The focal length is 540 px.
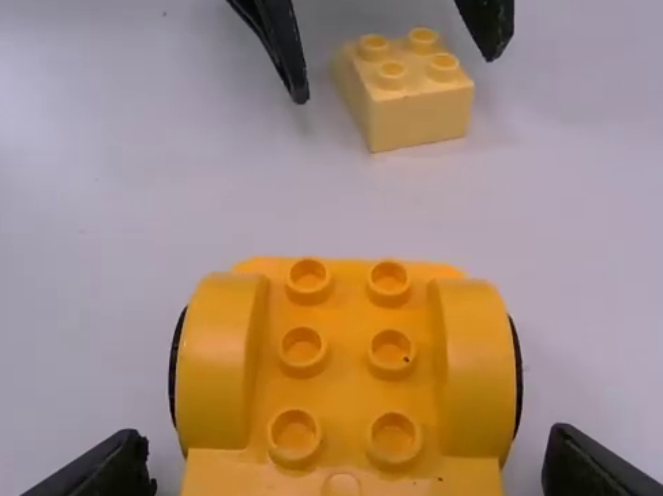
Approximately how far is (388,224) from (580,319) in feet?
0.18

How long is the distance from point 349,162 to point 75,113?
9.8 cm

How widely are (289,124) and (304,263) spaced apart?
0.280 feet

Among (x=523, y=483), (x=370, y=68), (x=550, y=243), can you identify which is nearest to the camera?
(x=523, y=483)

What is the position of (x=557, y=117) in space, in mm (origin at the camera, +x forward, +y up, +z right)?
(180, 44, 76)

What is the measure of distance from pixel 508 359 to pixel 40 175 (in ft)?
0.49

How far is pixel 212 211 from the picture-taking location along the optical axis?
0.15 metres

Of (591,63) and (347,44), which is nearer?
(347,44)

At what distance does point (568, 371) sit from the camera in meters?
0.12

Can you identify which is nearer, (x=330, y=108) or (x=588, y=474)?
(x=588, y=474)

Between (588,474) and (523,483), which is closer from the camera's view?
(588,474)

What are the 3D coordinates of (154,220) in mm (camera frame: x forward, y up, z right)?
(152, 8, -50)

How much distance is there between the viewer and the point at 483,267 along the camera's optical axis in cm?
13.8

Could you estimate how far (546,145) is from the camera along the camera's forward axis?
17.0 cm

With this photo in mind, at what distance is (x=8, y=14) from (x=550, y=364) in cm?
25.8

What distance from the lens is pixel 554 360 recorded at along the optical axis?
0.393 feet

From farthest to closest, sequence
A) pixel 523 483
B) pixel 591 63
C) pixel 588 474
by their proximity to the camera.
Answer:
pixel 591 63 → pixel 523 483 → pixel 588 474

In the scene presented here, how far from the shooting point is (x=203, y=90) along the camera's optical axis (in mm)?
195

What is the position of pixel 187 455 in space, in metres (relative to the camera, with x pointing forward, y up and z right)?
(0.083, -0.033, -0.023)

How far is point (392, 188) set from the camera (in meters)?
0.16

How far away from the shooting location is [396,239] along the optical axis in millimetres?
145

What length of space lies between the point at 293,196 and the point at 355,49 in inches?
2.17

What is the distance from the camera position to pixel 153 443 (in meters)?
0.11
